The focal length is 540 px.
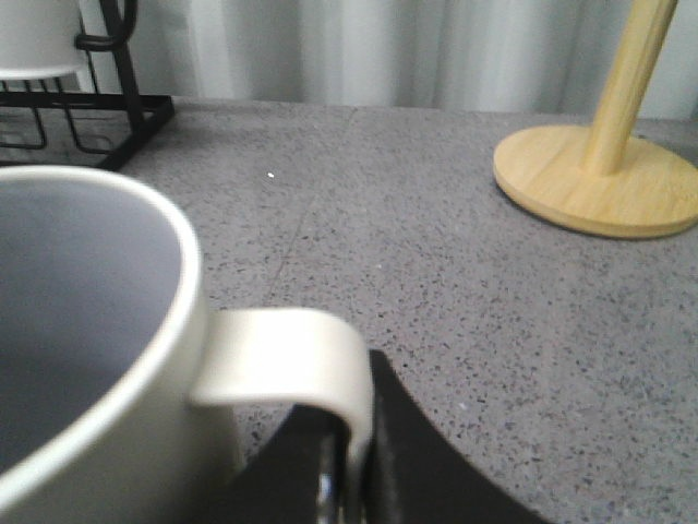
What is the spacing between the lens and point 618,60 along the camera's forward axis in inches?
11.72

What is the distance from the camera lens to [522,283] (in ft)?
0.873

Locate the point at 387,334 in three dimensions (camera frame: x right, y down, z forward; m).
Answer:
(0.019, 0.037, 0.236)

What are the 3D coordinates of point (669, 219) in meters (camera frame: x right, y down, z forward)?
(0.175, -0.016, 0.293)

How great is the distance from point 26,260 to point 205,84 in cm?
42.3

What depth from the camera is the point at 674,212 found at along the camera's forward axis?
29.9cm

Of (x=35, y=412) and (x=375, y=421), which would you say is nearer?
(x=375, y=421)

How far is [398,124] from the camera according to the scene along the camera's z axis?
17.04 inches

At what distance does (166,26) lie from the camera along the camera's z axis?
47.7cm

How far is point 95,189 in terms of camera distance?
10.1 cm

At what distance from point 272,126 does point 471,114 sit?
0.547 feet

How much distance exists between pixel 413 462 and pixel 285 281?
19.8 centimetres

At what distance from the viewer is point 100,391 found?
0.131 metres

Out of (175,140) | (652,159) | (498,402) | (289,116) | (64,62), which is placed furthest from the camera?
(289,116)

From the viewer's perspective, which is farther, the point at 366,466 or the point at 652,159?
the point at 652,159

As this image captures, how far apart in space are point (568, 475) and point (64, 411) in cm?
15.5

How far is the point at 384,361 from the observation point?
0.109 metres

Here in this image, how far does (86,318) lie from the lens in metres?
0.120

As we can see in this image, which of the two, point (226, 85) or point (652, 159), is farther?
point (226, 85)

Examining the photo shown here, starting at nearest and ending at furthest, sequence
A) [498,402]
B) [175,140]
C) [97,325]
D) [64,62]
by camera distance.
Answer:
[97,325] < [498,402] < [64,62] < [175,140]

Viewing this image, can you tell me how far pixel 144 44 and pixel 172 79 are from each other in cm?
3.7

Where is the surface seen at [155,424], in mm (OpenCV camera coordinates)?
(-25, 23, 71)

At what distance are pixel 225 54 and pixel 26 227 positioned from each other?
411 millimetres
